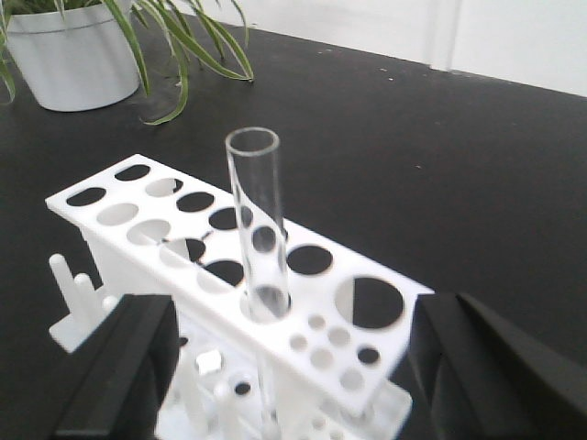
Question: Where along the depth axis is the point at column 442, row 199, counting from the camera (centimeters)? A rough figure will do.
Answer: 43 cm

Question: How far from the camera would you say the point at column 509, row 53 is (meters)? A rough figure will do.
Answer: 0.63 m

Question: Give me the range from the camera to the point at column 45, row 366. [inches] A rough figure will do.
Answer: 12 in

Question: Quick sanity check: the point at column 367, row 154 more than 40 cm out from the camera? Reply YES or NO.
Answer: YES

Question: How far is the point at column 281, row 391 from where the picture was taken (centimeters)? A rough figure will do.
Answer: 22 cm

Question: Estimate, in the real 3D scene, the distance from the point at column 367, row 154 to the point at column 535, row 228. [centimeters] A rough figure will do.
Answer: 18 cm

